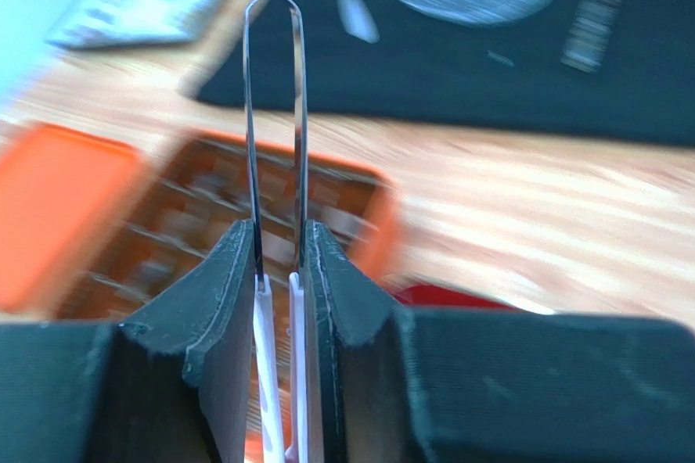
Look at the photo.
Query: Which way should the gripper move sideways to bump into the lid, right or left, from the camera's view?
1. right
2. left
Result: 2
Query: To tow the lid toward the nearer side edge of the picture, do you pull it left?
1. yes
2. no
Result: 1
